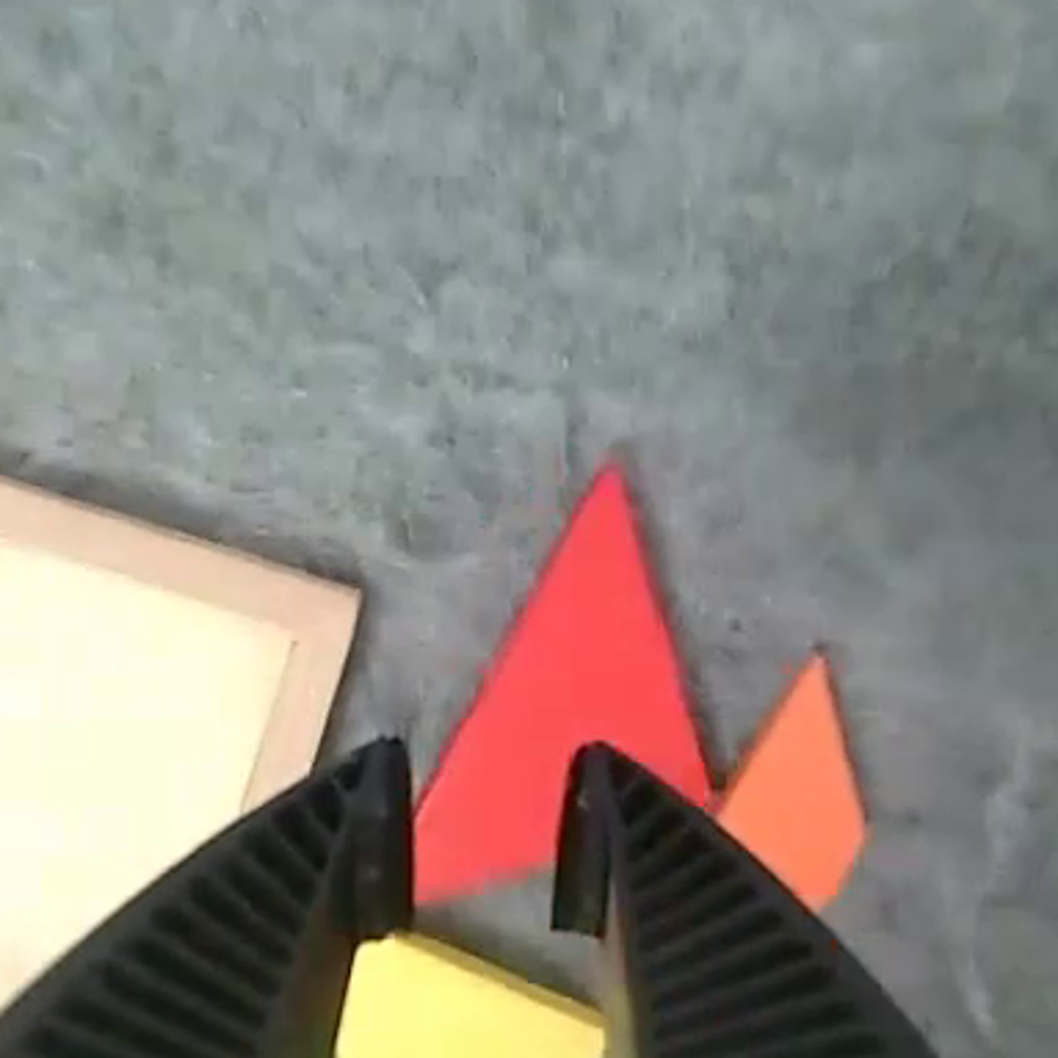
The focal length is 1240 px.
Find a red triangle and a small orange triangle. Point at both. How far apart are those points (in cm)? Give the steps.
Red triangle: pixel (584, 669), depth ~ 23.1 cm
Small orange triangle: pixel (794, 808), depth ~ 23.3 cm
Offset in the image plane ~ 4.7 cm
Depth offset = 23.3 - 23.1 = 0.2 cm
Straight-line distance = sqrt(offset in the image plane**2 + depth offset**2) = sqrt(4.7**2 + 0.2**2) = 4.7 cm
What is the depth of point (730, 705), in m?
0.237
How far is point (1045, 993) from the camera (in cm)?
24.2
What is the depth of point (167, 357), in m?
0.232
